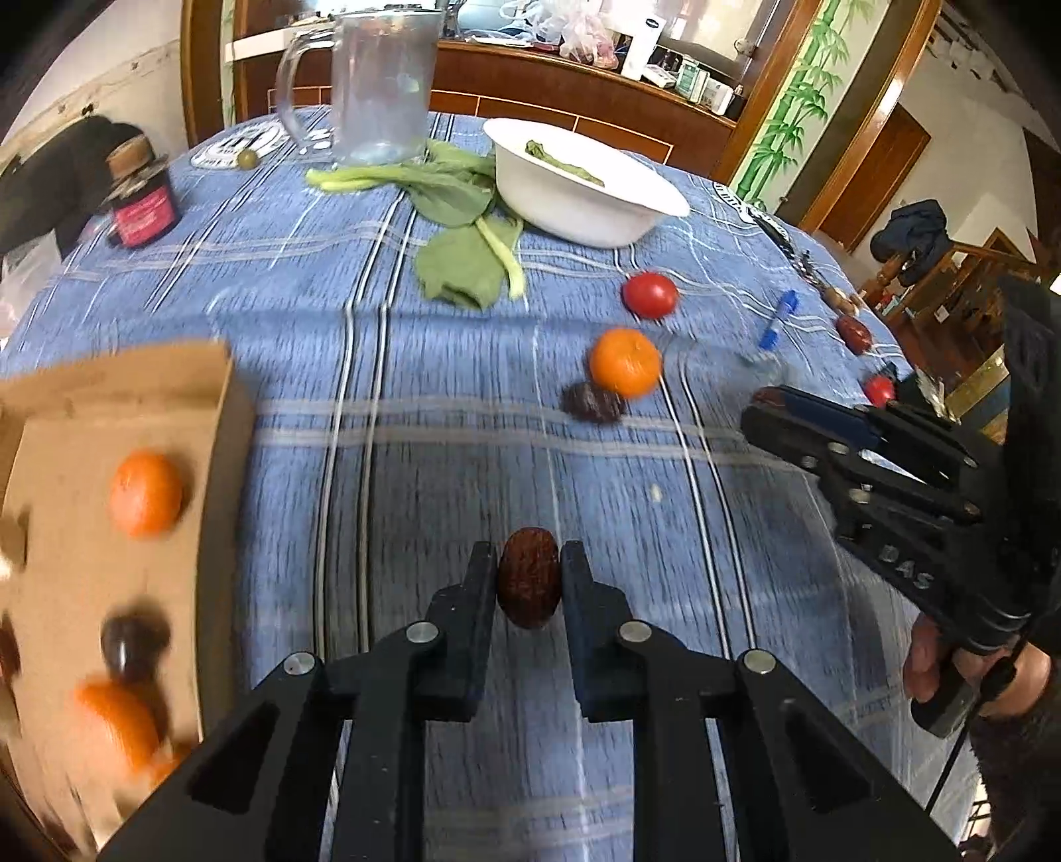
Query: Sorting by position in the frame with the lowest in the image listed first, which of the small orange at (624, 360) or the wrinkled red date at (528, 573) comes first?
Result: The wrinkled red date
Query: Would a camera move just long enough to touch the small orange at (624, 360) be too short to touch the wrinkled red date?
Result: No
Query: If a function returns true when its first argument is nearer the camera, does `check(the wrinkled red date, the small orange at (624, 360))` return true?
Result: Yes
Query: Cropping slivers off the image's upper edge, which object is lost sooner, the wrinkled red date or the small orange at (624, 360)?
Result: The small orange
